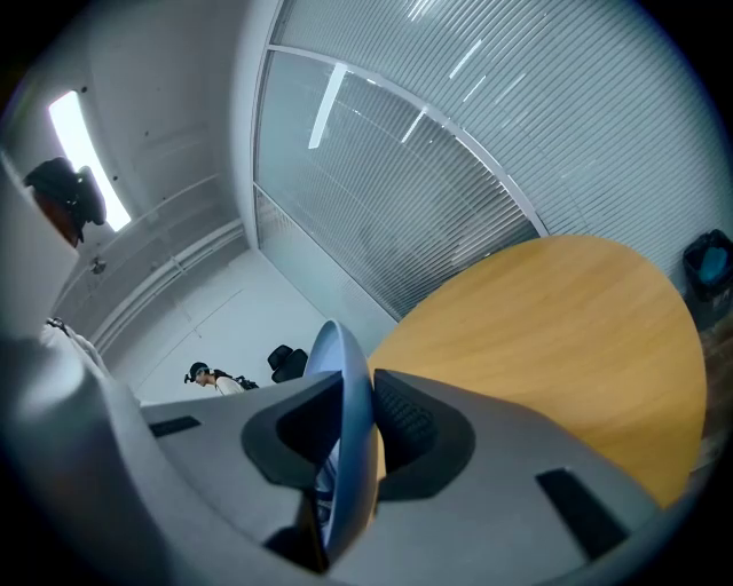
### Which is at a greater distance from the camera, the point at column 420, row 260 or the point at column 501, row 166?
The point at column 420, row 260

### Which of these two is further from the camera: the point at column 330, row 263, the point at column 370, row 340?
The point at column 370, row 340

### Between the point at column 446, row 160 and the point at column 283, row 280, which is further from where the shot was taken?
The point at column 283, row 280

### How far away does the point at column 234, row 367 sit from the point where this was shot, in m?
About 1.76 metres

### Could you work out the distance between the point at column 234, row 367 and the point at column 446, row 160, in m?
About 2.75 metres

